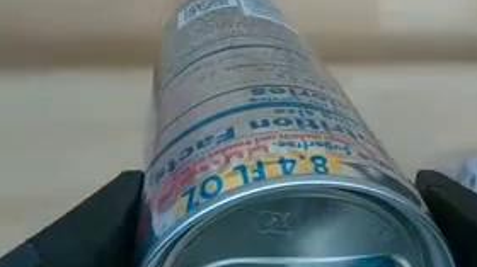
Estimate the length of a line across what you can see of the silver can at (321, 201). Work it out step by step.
Actual size ≈ 4.1 cm
Edges: (145, 201), (419, 201)
Size in pixels = 419 − 145 = 274 px
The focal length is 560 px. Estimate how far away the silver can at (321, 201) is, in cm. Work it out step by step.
Depth = focal length × actual size / size in pixels = 560 × 4.1 / 274 = 8.4 cm
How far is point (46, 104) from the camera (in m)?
0.239
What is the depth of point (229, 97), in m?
0.102
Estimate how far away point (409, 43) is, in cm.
29.3
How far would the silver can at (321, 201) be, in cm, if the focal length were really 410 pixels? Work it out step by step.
Depth = focal length × actual size / size in pixels = 410 × 4.1 / 274 = 6.1 cm
